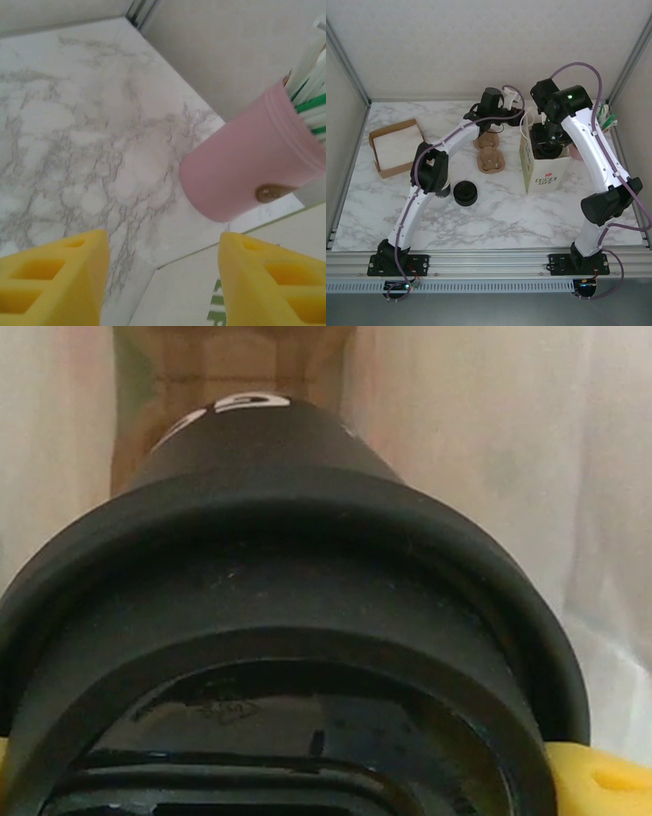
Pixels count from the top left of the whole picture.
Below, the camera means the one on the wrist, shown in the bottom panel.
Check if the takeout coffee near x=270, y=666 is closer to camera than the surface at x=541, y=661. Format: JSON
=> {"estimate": true}
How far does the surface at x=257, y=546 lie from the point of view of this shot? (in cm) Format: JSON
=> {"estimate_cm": 8.2}
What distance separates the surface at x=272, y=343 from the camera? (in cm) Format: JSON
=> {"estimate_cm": 28.6}
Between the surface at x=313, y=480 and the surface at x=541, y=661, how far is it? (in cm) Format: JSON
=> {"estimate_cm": 4.0}
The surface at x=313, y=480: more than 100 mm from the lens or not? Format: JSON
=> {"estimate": false}
